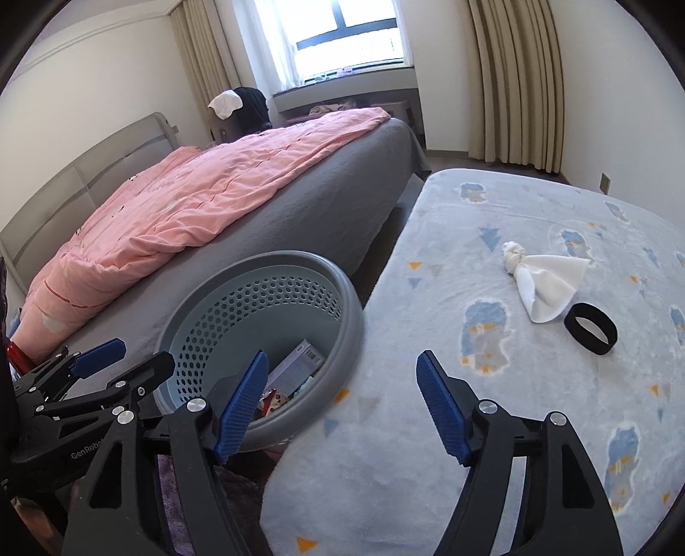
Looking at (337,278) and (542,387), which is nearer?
(542,387)

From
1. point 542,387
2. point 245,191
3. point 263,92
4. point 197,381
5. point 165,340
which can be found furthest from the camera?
point 263,92

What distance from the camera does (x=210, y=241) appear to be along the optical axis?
41.6 centimetres

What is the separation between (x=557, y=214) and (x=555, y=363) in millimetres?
292

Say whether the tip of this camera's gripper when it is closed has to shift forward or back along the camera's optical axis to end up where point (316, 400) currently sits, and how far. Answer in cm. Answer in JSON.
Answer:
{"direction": "forward", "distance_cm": 6.3}

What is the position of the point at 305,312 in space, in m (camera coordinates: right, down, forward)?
(-0.059, 0.040, 0.404)

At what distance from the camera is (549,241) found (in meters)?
0.282

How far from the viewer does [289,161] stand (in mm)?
598

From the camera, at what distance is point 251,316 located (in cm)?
40.4

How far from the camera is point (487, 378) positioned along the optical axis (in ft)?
0.611

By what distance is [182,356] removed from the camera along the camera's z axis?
30.2 centimetres

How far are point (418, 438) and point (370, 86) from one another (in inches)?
92.21

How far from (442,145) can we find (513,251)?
1.878 metres

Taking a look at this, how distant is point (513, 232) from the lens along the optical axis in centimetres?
31.0

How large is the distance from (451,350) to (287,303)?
264mm

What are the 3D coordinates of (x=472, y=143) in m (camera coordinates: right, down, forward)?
(0.909, -1.005, 1.496)

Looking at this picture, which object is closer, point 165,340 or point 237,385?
point 237,385

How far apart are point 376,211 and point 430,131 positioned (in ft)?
4.651

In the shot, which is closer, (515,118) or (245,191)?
(245,191)

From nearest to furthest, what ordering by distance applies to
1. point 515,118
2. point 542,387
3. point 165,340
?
point 542,387 < point 165,340 < point 515,118

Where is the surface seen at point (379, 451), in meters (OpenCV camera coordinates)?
(0.027, 0.122, 0.165)

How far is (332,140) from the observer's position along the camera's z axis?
0.664 meters

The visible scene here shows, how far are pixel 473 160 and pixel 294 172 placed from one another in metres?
1.645

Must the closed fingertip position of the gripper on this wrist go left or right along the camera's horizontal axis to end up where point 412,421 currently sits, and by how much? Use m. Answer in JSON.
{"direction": "right", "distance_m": 0.051}

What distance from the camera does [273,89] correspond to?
79.46 inches

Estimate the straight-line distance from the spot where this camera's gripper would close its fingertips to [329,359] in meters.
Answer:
0.085

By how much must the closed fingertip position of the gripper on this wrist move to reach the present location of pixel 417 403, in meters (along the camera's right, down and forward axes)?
(0.057, 0.056, 0.058)
